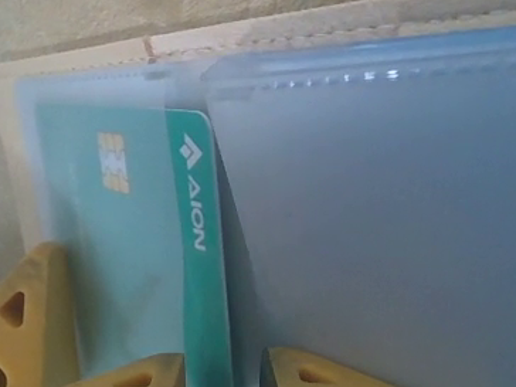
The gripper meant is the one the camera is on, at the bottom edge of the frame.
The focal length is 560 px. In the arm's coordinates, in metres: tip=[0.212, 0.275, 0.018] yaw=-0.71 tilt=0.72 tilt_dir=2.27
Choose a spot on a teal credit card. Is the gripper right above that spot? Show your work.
Teal credit card: at (145, 221)
Where the gripper would land: (235, 368)
Error right in the image ≈ -0.023 m
Error up in the image ≈ 0.019 m
Image right, in the arm's axes = (cos(yaw), sin(yaw)) = (cos(-0.71), sin(-0.71)) = (0.758, -0.652)
Image up, in the arm's axes = (-sin(yaw), cos(yaw)) = (0.652, 0.758)
Move = error right × image right + error up × image up = -0.023 × (0.758, -0.652) + 0.019 × (0.652, 0.758) = (-0.005, 0.029) m
Target = tip + move = (0.212, 0.275) + (-0.005, 0.029) = (0.207, 0.304) m
Length of the move = √((-0.005)² + 0.029²) = 0.029 m
Lined up (within 0.02 m)? 0.029 ≥ 0.02, so no
